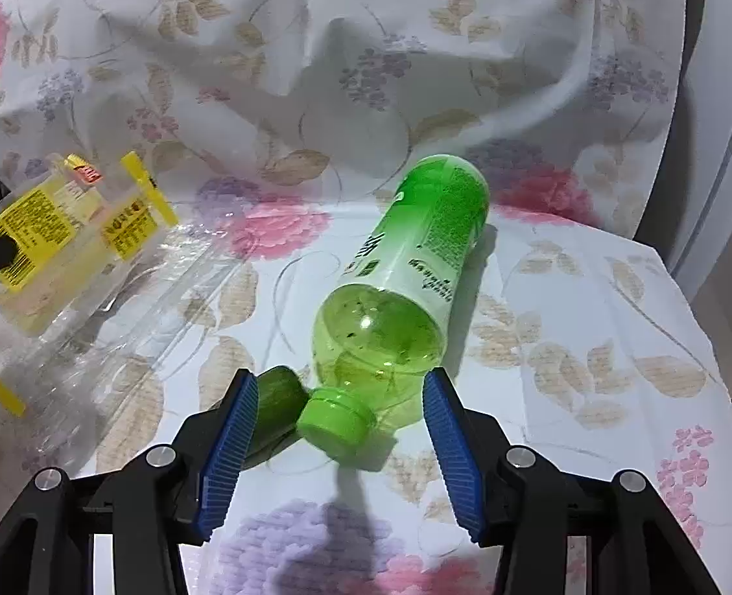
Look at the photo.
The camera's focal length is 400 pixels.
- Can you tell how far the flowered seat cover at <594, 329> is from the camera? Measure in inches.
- 8.8 inches
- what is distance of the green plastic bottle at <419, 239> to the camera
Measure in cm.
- 21.0 centimetres
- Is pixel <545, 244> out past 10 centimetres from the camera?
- yes
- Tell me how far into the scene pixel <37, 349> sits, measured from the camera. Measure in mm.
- 226 millimetres
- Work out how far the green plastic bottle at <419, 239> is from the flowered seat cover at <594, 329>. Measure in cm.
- 12.9 centimetres
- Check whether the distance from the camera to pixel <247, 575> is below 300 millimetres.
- yes
